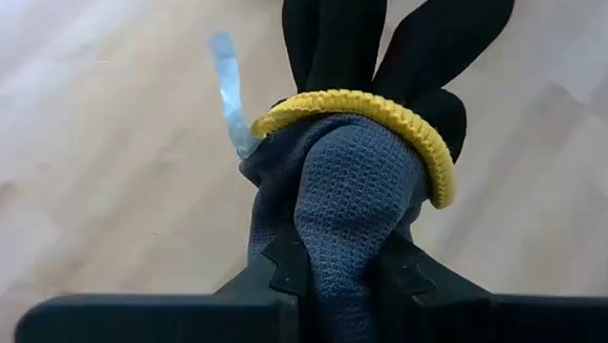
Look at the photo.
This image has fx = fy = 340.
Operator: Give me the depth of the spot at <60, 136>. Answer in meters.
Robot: 0.197 meters.
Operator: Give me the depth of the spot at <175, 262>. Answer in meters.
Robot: 0.197 meters.
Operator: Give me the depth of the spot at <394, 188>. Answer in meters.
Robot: 0.083 meters.
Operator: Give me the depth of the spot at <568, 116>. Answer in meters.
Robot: 0.235 meters.
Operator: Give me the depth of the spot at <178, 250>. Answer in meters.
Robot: 0.198 meters.
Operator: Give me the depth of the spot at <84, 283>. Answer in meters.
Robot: 0.190 meters.
